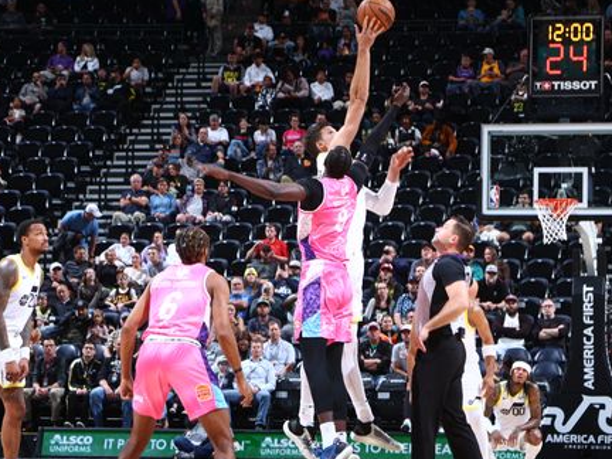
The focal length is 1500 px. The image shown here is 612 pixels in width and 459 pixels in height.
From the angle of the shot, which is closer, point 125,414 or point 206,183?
point 125,414

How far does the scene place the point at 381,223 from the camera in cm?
2123

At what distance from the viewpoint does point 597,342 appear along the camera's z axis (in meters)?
16.2

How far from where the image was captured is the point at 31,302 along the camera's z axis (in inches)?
442

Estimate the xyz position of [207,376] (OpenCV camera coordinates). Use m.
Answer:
(-0.56, 0.83, 8.50)

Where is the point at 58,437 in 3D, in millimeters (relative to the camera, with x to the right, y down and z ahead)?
(-2998, 2517, 18251)

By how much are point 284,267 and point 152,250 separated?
6.06ft

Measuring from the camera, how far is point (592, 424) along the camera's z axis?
16474 mm

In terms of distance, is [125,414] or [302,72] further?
[302,72]

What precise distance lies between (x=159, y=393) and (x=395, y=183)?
113 inches

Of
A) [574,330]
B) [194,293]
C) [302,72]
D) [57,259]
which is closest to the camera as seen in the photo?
[194,293]

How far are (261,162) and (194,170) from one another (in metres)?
1.19

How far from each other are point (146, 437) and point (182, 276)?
3.07ft

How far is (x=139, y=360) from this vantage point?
8.57m

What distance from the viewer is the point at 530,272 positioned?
65.6 ft

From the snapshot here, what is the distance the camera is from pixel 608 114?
23033mm

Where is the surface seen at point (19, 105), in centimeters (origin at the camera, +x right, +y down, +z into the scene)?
(-485, -210, 2547)

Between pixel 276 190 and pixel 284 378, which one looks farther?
pixel 284 378

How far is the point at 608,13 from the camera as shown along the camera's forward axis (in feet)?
84.3

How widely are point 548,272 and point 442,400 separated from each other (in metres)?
10.7

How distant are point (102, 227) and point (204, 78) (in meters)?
5.16

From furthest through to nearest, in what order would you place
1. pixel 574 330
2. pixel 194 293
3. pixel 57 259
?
1. pixel 57 259
2. pixel 574 330
3. pixel 194 293

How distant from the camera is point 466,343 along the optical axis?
13.0m
